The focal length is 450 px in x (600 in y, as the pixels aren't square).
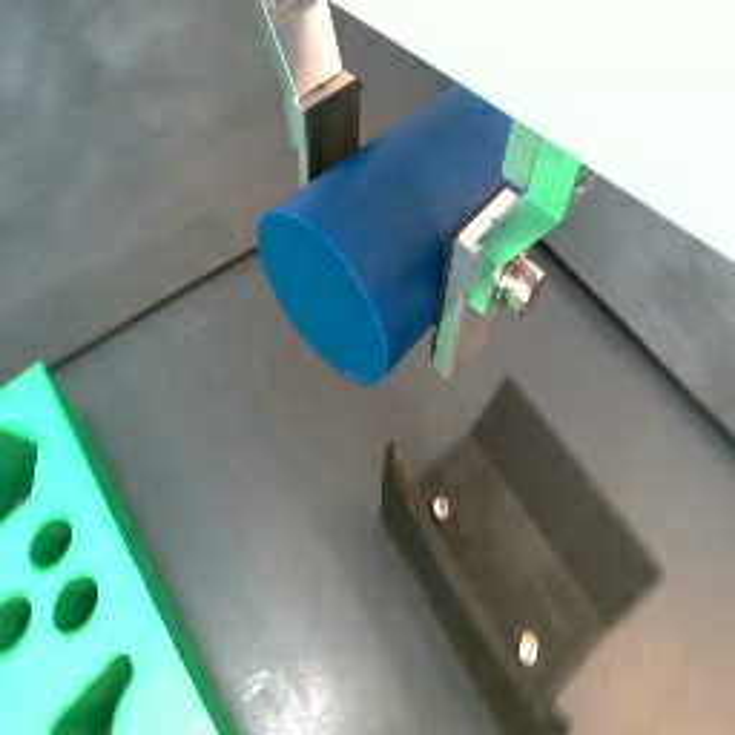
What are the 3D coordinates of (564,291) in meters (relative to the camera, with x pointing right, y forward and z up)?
(0.172, 0.376, 0.050)

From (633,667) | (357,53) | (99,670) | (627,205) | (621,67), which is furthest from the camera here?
(357,53)

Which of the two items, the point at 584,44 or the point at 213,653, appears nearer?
the point at 584,44

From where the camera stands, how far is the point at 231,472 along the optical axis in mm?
307

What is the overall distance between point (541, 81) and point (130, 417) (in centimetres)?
32.5

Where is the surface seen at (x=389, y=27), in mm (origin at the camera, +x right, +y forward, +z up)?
(6, 90, 52)

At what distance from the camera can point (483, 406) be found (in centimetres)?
32.9

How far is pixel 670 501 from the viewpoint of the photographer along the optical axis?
0.972ft

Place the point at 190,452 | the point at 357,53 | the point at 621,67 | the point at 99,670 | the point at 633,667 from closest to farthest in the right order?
the point at 621,67, the point at 99,670, the point at 633,667, the point at 190,452, the point at 357,53

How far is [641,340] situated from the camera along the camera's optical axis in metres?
0.341

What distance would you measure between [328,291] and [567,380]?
271 mm

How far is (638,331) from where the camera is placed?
34.2 cm

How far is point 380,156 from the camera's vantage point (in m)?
0.132

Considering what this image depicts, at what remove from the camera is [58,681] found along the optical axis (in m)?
0.207

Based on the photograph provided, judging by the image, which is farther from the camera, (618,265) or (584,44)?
(618,265)

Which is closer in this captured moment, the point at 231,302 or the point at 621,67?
the point at 621,67

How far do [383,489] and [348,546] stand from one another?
4.6cm

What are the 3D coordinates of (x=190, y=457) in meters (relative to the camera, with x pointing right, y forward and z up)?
(-0.117, 0.311, -0.045)

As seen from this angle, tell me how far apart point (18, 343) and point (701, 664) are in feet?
1.551

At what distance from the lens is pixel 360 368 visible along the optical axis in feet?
0.431

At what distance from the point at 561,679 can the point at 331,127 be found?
0.244 meters

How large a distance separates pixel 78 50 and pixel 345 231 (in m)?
0.320

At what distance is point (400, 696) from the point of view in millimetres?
249
